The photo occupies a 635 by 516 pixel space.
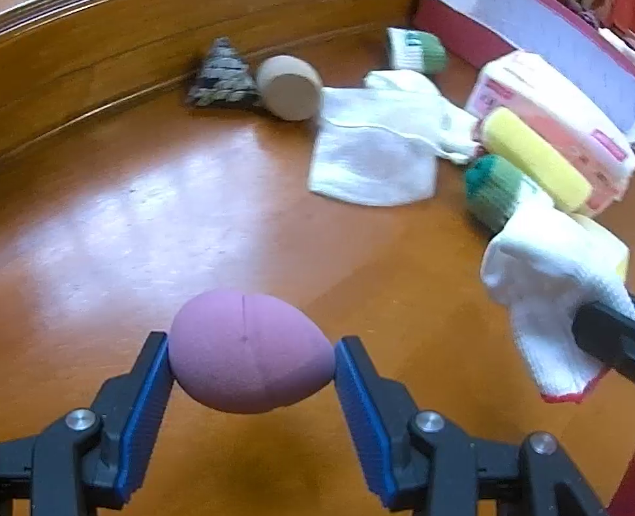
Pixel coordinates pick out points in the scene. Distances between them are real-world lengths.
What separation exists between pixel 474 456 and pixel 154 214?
187mm

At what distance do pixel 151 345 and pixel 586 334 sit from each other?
0.143 m

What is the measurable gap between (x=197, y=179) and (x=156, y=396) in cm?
15.2

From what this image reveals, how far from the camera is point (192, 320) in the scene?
102mm

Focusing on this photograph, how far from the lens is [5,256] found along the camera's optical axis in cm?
16.6

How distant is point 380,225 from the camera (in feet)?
0.743

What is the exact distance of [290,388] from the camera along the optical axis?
4.02 inches

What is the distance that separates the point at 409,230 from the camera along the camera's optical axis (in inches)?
9.03

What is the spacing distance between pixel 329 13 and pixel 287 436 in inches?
12.85

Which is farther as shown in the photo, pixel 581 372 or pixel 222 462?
pixel 222 462

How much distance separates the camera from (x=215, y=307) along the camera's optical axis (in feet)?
0.341

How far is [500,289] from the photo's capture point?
0.470 feet

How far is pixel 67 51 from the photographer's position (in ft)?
0.587

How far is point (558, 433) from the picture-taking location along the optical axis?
184mm

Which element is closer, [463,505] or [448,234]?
[463,505]

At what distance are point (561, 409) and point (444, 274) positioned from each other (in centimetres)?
11.1

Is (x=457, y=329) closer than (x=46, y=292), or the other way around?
(x=46, y=292)

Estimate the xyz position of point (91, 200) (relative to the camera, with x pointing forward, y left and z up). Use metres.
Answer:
(0.195, 0.124, 0.032)

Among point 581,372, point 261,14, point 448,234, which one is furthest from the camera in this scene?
point 261,14

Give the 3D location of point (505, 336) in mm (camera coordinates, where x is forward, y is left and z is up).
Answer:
(208, -108, -44)

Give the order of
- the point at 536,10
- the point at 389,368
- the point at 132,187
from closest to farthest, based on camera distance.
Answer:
1. the point at 389,368
2. the point at 132,187
3. the point at 536,10

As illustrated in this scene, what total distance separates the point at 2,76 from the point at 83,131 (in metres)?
0.070

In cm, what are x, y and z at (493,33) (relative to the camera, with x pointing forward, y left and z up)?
(32.0, -18.1, 21.2)
